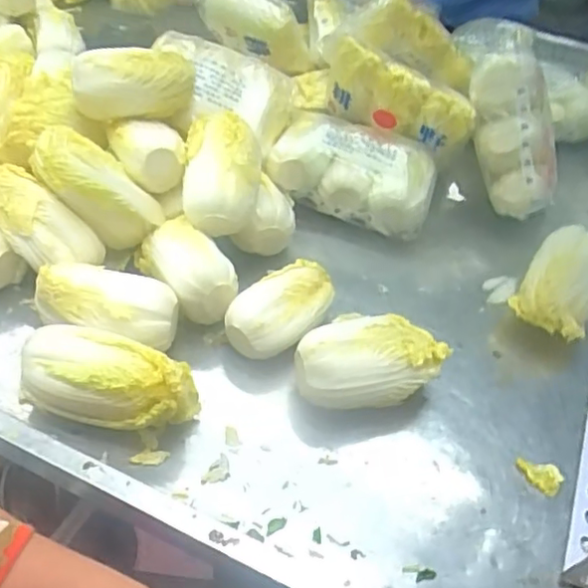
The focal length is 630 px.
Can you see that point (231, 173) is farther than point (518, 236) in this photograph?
No

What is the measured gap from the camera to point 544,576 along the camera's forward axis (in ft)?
1.562

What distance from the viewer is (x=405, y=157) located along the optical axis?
0.729 meters

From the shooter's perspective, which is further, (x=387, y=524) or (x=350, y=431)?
(x=350, y=431)

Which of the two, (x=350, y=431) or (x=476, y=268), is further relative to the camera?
(x=476, y=268)

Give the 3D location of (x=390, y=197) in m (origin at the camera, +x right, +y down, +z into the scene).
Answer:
(0.106, -0.106, 0.707)

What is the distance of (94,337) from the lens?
0.509 metres

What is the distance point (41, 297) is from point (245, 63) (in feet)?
1.217

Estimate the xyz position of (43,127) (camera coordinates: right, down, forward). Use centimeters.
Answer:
(-25.8, -17.1, 63.3)

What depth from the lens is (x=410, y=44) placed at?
805mm

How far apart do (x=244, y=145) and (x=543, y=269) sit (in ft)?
1.038

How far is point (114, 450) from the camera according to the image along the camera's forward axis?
505 millimetres

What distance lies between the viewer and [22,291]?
2.036 feet

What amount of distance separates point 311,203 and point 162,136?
191 millimetres

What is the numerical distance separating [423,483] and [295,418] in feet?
0.388

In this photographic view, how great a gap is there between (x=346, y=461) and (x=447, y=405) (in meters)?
0.119

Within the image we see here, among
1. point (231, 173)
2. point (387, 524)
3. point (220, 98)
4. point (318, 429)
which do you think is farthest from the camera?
point (220, 98)

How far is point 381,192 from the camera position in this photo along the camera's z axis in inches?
27.90

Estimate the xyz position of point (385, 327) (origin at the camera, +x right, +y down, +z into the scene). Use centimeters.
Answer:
(7.8, 2.9, 54.3)

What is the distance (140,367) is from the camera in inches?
19.29

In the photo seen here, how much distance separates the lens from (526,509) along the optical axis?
1.680 feet

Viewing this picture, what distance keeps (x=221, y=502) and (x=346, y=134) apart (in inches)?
18.08

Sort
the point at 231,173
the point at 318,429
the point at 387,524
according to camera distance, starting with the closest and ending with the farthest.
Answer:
the point at 387,524
the point at 318,429
the point at 231,173
